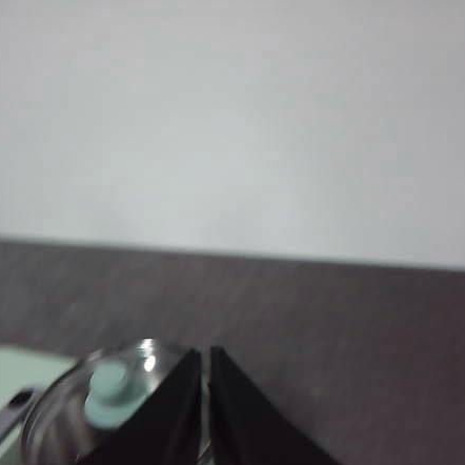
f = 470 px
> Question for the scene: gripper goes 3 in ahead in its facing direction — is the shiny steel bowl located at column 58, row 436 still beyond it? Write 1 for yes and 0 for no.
1
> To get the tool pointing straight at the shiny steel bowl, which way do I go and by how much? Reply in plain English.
The offset is 4.7 in left and 8.4 in down.
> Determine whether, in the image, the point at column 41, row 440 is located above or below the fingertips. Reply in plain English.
In the image, the point at column 41, row 440 is below the fingertips.
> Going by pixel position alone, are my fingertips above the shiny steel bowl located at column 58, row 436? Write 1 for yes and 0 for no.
1.
